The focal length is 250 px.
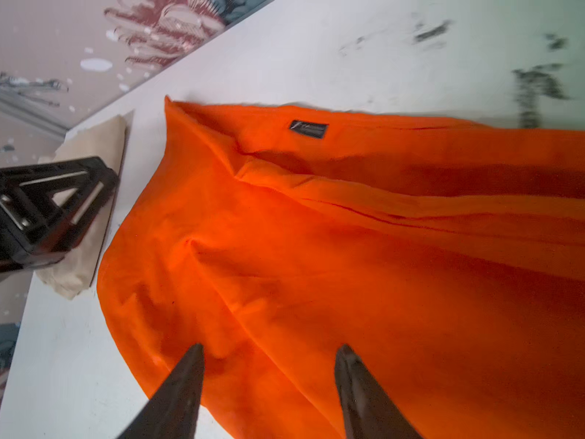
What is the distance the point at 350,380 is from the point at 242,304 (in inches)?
6.02

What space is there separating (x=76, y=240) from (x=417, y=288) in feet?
0.953

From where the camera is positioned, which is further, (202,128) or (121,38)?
(121,38)

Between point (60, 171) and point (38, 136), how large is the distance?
0.622m

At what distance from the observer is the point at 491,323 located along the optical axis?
0.158 metres

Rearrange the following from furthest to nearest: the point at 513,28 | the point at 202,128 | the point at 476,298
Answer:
1. the point at 202,128
2. the point at 513,28
3. the point at 476,298

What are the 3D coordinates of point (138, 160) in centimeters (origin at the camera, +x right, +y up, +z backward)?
(-26.0, 9.4, -39.1)

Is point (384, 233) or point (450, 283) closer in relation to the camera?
point (450, 283)

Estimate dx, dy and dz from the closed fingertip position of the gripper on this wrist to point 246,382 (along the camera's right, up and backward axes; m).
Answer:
(-0.030, -0.083, -0.117)

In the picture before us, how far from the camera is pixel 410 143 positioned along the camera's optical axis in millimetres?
203

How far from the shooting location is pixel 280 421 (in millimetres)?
195

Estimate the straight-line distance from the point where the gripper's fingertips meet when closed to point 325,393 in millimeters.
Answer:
107

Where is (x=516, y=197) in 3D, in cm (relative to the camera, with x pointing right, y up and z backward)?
(12.4, 1.2, -15.0)

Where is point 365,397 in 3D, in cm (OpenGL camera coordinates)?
(1.9, -4.6, -7.0)

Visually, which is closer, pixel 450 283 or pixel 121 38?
pixel 450 283

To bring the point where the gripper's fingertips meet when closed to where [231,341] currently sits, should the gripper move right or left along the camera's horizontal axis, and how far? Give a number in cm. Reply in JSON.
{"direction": "left", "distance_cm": 4.8}

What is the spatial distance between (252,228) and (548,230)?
209mm

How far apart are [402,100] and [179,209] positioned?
0.884ft

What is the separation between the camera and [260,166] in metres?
0.236

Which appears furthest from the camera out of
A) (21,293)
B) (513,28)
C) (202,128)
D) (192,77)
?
(21,293)

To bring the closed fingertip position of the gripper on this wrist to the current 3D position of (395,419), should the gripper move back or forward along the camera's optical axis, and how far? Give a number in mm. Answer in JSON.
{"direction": "back", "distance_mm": 31}

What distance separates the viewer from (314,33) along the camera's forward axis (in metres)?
0.279

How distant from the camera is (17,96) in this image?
511 mm

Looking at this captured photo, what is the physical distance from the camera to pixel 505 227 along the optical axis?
155 millimetres

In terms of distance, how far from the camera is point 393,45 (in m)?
0.235

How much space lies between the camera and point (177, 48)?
0.424m

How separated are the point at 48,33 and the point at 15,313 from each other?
1.837ft
